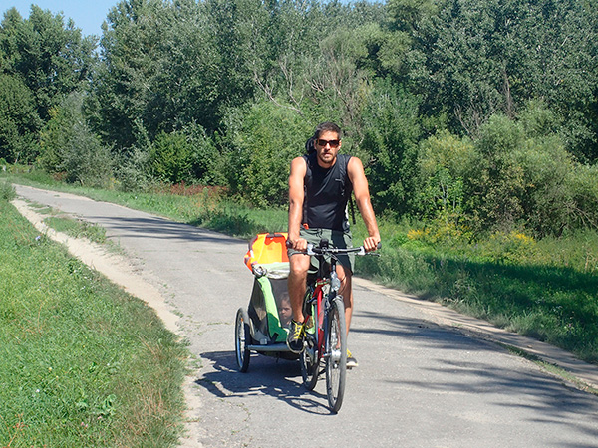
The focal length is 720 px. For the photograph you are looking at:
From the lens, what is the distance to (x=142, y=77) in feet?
197

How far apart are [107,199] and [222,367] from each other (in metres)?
34.1

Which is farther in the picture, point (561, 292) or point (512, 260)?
point (512, 260)

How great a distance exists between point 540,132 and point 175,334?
99.1 feet

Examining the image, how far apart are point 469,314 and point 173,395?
6244 millimetres

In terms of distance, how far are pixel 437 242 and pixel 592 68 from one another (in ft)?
81.6

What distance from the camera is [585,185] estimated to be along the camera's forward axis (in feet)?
80.7

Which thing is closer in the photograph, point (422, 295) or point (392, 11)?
point (422, 295)

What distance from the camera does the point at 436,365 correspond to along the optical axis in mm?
7078

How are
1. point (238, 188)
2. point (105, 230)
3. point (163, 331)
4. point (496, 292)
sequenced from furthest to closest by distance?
1. point (238, 188)
2. point (105, 230)
3. point (496, 292)
4. point (163, 331)

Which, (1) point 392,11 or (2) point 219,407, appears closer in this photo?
(2) point 219,407

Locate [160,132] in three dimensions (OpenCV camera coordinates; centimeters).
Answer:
(-1092, -721, 5725)

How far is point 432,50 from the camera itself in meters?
49.5

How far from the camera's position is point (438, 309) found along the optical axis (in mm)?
11234

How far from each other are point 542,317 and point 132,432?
23.8 feet

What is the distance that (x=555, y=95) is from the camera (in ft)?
140

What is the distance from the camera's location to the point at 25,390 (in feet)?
19.7

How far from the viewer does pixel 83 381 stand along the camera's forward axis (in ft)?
19.6

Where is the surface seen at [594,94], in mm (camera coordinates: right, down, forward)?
(14301, -6294, 35031)

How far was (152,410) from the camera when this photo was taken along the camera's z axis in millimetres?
5246

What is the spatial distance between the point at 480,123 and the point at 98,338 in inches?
1497

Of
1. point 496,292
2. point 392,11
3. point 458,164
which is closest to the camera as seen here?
point 496,292

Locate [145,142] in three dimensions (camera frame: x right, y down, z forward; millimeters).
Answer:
(-12171, -6420, 57219)
